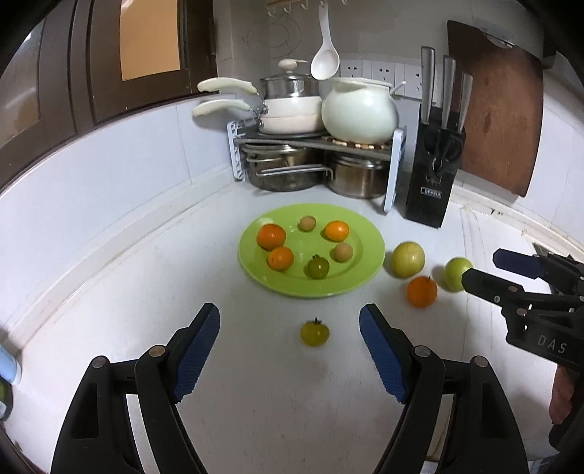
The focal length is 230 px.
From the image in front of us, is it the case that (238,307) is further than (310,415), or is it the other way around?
(238,307)

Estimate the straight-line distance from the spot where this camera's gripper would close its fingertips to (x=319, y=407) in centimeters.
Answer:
12.4

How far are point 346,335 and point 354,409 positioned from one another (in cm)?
8.5

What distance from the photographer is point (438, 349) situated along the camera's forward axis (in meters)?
0.197

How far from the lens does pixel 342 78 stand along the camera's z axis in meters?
0.303

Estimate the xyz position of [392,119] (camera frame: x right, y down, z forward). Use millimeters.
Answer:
(186, -232, 328)

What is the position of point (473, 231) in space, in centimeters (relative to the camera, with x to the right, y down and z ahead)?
(39.9, -3.4, 36.8)

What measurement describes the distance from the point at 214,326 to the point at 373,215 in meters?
0.396

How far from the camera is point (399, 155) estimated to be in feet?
1.125

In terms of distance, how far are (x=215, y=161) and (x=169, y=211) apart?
0.589 ft

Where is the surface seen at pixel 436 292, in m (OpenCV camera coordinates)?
(0.185, 0.056, 0.235)

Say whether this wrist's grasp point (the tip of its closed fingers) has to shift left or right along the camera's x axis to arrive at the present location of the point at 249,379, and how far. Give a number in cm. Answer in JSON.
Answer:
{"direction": "left", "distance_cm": 4.1}

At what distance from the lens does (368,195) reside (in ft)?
1.536

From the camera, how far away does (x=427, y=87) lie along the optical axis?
22.6 cm

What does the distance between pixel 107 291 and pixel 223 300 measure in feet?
0.747

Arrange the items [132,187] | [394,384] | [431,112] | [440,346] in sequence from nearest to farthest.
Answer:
[394,384], [440,346], [431,112], [132,187]

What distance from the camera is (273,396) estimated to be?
182 millimetres

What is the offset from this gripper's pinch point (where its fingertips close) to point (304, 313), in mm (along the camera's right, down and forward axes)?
(18, 43, 129)

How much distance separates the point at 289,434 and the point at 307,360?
8.3 cm

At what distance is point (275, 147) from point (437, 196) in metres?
0.342

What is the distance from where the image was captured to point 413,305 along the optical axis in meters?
0.251

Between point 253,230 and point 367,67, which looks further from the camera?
point 367,67

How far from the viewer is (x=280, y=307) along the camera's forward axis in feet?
0.877

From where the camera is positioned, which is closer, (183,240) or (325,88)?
(183,240)

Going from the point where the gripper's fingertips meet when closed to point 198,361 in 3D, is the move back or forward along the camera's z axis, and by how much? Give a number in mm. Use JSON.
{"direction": "back", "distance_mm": 52}

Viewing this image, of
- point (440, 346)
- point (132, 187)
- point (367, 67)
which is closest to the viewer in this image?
point (440, 346)

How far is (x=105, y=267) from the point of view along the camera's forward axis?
1.097 ft
